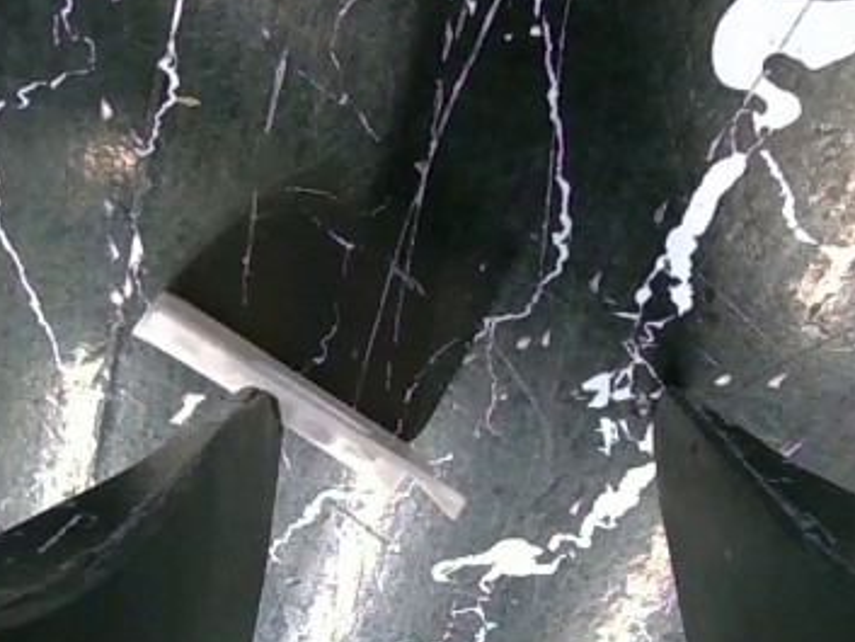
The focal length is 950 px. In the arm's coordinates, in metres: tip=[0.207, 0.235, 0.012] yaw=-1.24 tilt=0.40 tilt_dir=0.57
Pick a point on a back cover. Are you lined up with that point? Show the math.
Back cover: at (299, 410)
Going straight down, the gripper lands at: (473, 400)
Gap right in the image ~ -0.028 m
Gap up in the image ~ -0.001 m
Image right, in the arm's axes = (cos(yaw), sin(yaw)) = (cos(-1.24), sin(-1.24)) = (0.325, -0.946)
Image up, in the arm's axes = (-sin(yaw), cos(yaw)) = (0.946, 0.325)
Move = gap right * image right + gap up * image up = -0.028 * (0.325, -0.946) + (-0.001) * (0.946, 0.325) = (-0.010, 0.026) m
New position = tip + move = (0.207, 0.235) + (-0.010, 0.026) = (0.197, 0.261) m
Length of the move = sqrt((-0.010)**2 + 0.026**2) = 0.028 m
Lined up (within 0.02 m)? 0.028 >= 0.02, so no
